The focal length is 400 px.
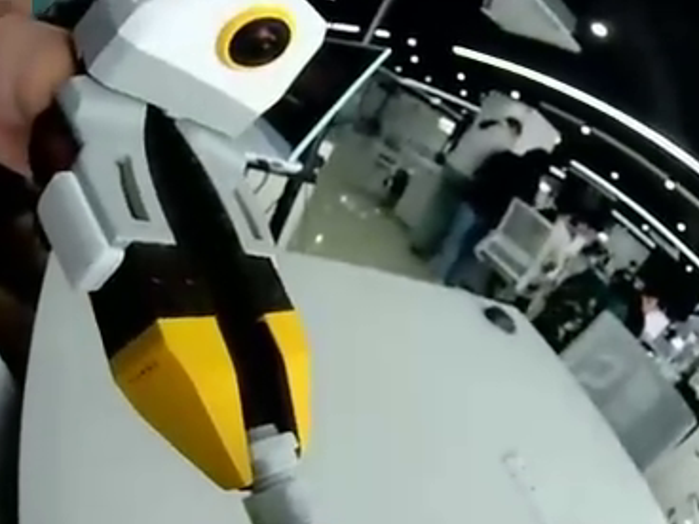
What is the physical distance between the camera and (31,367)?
0.261 meters

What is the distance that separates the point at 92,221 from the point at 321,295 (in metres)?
0.539

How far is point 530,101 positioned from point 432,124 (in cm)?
152.3

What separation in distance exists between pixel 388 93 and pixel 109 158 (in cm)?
539.0

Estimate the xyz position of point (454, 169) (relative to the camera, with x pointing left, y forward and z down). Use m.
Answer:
(-0.942, 3.429, -0.829)

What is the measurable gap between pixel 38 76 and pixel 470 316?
903mm

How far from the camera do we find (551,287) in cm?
285.8

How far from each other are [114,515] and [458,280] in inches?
126.77

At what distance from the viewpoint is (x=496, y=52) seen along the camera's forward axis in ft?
14.351

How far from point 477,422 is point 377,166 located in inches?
172.03

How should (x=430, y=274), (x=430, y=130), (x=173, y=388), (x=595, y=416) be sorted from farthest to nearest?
(x=430, y=130) → (x=430, y=274) → (x=595, y=416) → (x=173, y=388)

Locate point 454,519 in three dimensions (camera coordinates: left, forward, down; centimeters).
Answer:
(-12.7, 36.0, 26.6)

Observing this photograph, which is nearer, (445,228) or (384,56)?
(384,56)

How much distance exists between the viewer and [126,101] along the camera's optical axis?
0.117 meters

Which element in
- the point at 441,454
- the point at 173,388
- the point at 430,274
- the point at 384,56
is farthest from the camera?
the point at 430,274

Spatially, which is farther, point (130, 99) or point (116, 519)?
point (116, 519)

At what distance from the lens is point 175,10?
9.8 cm

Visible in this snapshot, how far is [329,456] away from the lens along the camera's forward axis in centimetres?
35.7

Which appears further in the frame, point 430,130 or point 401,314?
point 430,130

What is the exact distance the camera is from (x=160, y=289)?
0.092m

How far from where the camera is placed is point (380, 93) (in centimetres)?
497.8

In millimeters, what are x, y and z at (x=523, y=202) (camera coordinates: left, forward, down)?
(-1328, 2859, -495)

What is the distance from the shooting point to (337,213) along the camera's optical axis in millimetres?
3700
